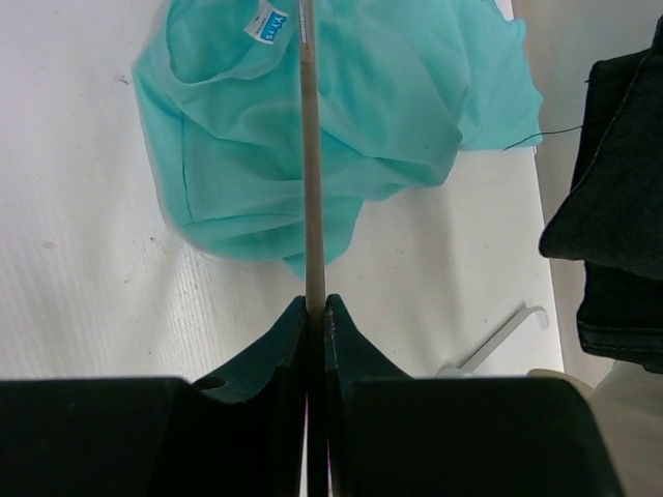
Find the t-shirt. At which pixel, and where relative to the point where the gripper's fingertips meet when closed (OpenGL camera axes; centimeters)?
(383, 93), offset (4.9, 15.6, -20.6)

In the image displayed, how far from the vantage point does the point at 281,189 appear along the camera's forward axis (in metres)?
0.31

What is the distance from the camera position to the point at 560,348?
586 mm

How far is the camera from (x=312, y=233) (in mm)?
141

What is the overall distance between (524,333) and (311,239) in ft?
1.52

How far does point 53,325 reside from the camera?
0.25 meters

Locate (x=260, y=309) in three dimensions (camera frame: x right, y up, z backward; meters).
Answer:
(-0.059, -0.046, -0.329)

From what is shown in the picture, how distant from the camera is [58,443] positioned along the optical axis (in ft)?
0.10

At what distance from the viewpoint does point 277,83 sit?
31.2cm

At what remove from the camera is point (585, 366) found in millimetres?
579

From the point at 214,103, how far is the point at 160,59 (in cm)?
4.3

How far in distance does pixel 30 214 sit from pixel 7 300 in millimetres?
52

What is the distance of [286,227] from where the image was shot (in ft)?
1.05

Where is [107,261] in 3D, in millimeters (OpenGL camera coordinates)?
(-149, -7, -267)

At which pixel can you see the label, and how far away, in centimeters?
(266, 23), 30.7 centimeters

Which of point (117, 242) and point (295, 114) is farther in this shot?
point (295, 114)

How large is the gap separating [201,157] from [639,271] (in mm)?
258

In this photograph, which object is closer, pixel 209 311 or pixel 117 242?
pixel 117 242

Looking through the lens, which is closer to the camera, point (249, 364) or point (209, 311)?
point (249, 364)
